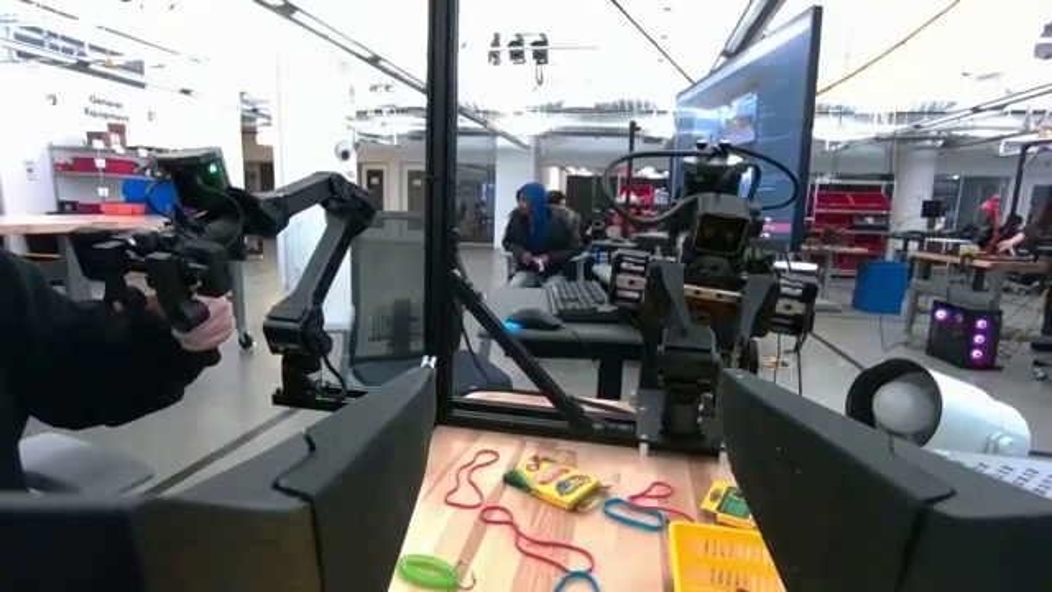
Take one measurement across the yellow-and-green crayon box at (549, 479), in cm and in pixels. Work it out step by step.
Physical size ≈ 10.2 cm
Endpoints: (517, 465), (592, 499)
Apparent size = sqrt((592 - 517)^2 + (499 - 465)^2) = 82 px
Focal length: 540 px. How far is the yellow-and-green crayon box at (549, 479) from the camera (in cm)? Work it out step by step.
Depth = focal length * physical size / apparent size = 540 * 10.2 / 82 = 67.2 cm
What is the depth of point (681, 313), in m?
0.45
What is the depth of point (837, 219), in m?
5.20
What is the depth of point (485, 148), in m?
5.13
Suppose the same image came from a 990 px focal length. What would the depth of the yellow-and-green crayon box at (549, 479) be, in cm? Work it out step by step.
Depth = focal length * physical size / apparent size = 990 * 10.2 / 82 = 123.1 cm
